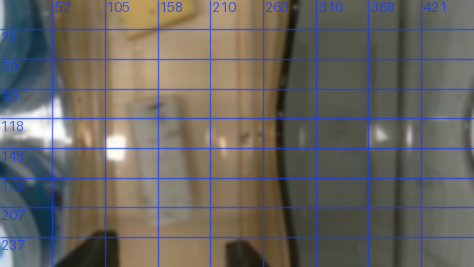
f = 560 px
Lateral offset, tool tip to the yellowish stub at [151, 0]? left 0.4 inches
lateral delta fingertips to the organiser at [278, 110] right 1.5 inches
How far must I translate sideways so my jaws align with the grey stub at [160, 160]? left 0.3 inches
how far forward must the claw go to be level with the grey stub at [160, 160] 3.1 inches
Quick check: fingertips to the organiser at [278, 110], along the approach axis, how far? 2.8 inches
